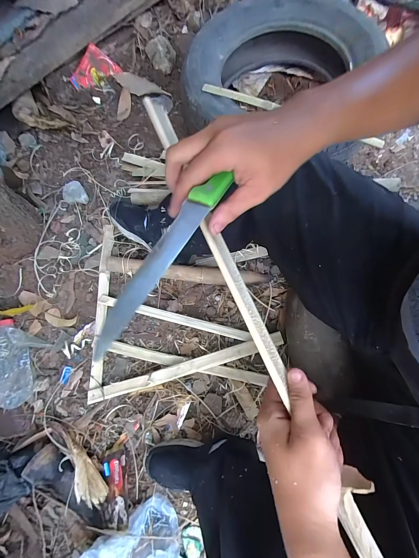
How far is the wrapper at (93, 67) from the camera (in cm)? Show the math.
Endpoints: (107, 55), (77, 90)
Actual size: about 16.9 cm
Size in the image = sqrt((107 - 77)^2 + (90 - 55)^2) = 46 px
Focal length: about 260 px
Depth = focal length * actual size / size in the image = 260 * 16.9 / 46 = 95.5 cm
